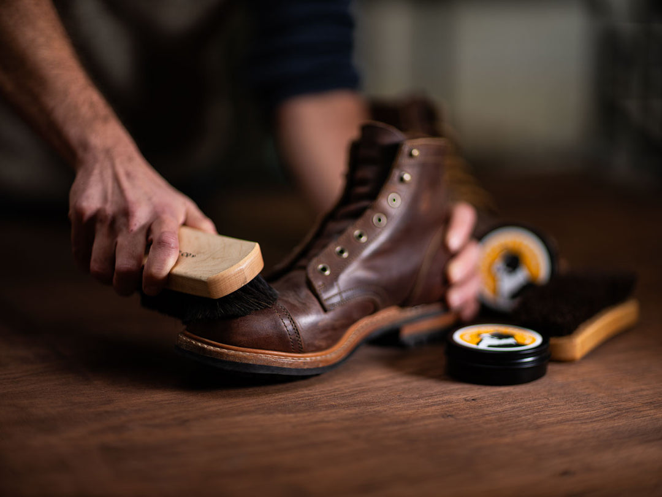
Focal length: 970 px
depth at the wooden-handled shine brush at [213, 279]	30.5 inches
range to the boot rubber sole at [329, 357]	33.6 inches
